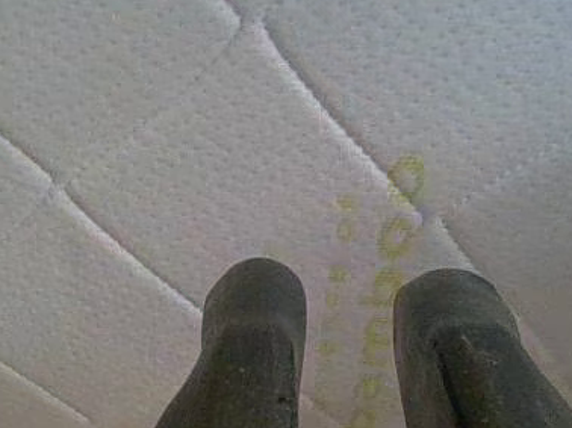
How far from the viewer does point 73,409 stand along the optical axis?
0.321 meters

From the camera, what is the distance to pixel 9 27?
0.717 ft

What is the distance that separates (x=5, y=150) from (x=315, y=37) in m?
0.128

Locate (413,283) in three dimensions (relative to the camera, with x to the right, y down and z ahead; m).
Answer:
(0.020, 0.011, 0.093)

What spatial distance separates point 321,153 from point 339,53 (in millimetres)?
37

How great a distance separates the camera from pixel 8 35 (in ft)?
0.721

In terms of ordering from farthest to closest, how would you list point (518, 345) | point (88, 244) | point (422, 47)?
point (88, 244) → point (422, 47) → point (518, 345)

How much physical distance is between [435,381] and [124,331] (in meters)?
0.239

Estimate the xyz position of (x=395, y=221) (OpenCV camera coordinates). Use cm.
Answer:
(4.4, 0.3, 24.3)

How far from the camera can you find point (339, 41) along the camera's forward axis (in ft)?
0.688

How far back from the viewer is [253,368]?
68 millimetres

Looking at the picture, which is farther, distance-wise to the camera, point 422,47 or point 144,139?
point 144,139

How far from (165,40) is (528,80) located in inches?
4.90

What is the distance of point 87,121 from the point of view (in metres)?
0.234

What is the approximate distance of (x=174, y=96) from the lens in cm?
22.5

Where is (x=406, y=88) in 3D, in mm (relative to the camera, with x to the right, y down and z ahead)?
(42, -43, 216)

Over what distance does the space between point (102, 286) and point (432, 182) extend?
150mm

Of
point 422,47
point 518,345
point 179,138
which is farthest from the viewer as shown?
point 179,138

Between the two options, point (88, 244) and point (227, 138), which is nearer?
point (227, 138)

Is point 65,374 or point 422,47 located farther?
point 65,374

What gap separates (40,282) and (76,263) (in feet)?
0.074

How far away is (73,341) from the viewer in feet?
0.966

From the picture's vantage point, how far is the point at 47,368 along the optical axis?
0.306m
